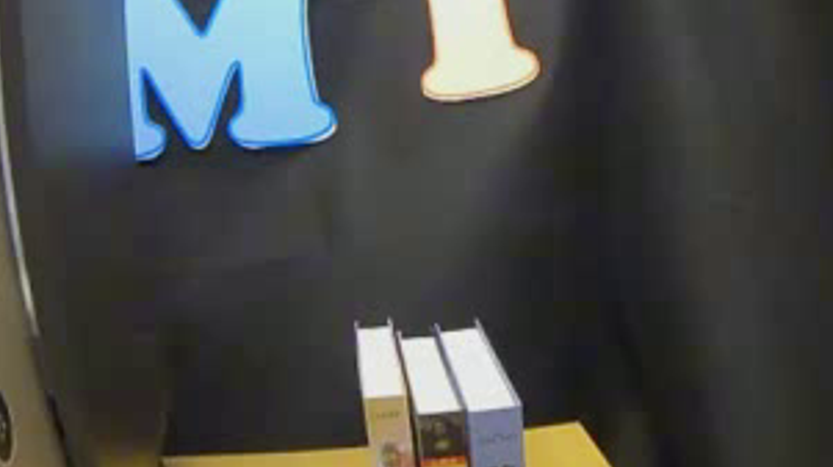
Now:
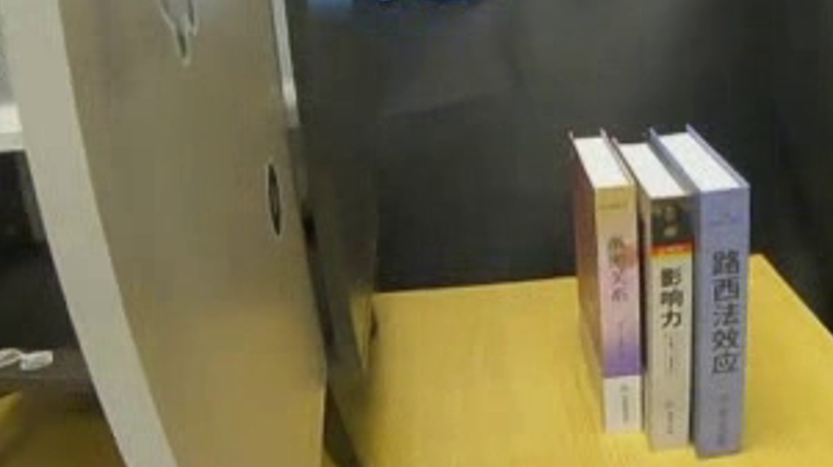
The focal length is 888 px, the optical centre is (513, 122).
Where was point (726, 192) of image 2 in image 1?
[498, 410]
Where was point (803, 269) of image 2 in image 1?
[632, 434]
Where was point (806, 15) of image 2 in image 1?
[635, 165]
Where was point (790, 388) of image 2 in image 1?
out of view
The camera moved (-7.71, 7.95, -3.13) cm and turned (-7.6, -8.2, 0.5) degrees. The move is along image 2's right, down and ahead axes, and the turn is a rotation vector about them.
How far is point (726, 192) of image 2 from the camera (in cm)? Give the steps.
Match in image 1: (498, 410)
Lens distortion: too large to triangulate
Estimated depth ≈ 59.5 cm
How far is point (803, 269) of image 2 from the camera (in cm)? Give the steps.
Match in image 1: (632, 434)
Lens distortion: too large to triangulate
Estimated depth ≈ 126.3 cm
